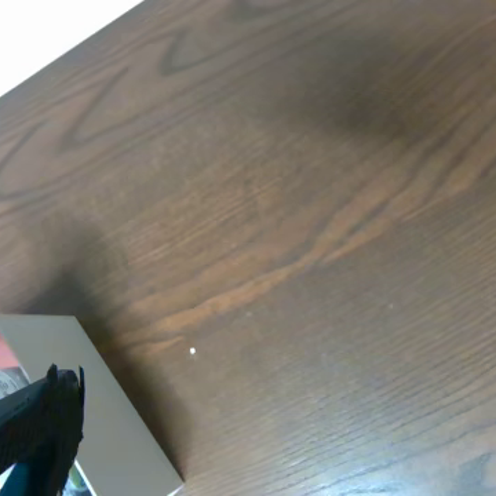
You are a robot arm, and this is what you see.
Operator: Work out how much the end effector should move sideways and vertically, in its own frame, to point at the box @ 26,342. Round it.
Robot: 22 cm to the left / 14 cm down
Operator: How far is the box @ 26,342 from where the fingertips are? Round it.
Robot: 34 cm
